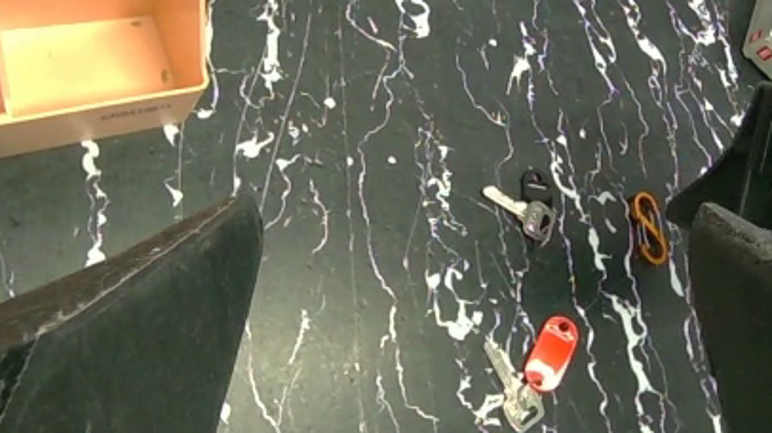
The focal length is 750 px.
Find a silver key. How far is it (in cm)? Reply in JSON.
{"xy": [523, 405], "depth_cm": 42.2}
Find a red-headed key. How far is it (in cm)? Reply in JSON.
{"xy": [550, 357], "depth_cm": 44.0}
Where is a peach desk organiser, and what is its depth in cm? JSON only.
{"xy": [38, 35], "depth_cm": 35.4}
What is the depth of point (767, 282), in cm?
10.7
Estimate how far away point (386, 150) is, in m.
0.439
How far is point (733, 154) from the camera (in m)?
0.421
